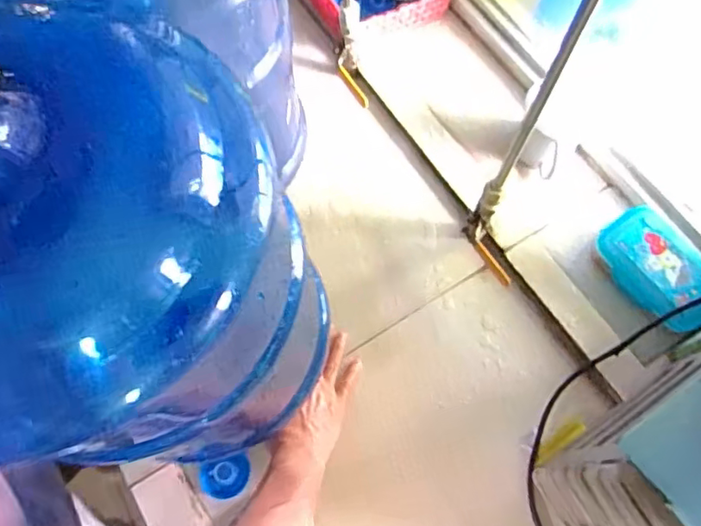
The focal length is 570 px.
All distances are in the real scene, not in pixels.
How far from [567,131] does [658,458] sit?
20.18 inches

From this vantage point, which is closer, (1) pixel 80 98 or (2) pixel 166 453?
(1) pixel 80 98

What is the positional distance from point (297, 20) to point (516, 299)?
0.551 metres

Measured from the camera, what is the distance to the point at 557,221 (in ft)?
2.544

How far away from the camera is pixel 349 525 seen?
2.051ft

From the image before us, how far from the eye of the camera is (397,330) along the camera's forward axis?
0.720 m

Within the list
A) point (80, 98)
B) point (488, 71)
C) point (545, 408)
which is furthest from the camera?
point (488, 71)

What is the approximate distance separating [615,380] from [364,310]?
0.313 metres

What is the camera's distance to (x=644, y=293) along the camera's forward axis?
0.697 m

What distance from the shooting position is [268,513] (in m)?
0.468

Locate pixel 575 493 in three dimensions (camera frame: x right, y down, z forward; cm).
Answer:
(21.4, 21.9, 53.6)

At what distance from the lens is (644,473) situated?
39.6 centimetres

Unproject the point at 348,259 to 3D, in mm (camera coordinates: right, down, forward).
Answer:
(-2, -5, 757)

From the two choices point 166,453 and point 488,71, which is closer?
point 166,453

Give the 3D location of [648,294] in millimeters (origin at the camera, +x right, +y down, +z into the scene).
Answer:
(368, 39, 694)

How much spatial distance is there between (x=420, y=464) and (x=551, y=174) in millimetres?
417

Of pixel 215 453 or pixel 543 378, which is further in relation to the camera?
pixel 543 378

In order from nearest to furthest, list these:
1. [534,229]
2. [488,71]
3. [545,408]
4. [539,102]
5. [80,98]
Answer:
1. [80,98]
2. [539,102]
3. [545,408]
4. [534,229]
5. [488,71]

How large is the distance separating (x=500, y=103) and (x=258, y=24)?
42.8 centimetres

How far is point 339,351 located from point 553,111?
0.437 metres

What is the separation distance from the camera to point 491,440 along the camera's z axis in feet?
2.140

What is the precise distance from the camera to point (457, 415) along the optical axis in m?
0.673

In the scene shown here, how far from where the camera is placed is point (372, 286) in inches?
29.18
